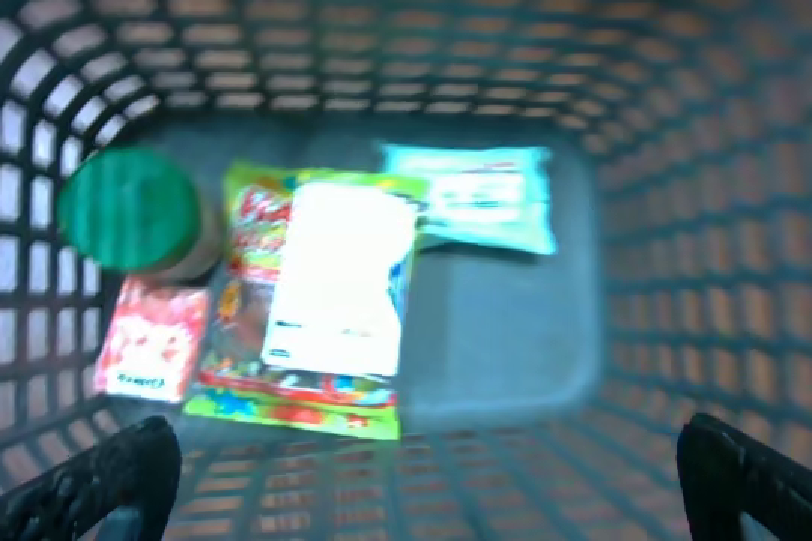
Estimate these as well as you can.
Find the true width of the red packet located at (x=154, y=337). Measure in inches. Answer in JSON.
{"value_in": 2.1}
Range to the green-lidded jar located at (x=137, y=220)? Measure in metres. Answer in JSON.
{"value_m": 0.252}
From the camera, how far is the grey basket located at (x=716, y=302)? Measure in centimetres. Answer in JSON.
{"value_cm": 27.8}
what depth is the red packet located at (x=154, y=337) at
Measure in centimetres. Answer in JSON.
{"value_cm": 30.0}
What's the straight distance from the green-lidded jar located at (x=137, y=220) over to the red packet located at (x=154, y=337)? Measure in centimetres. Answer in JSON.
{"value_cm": 8.5}
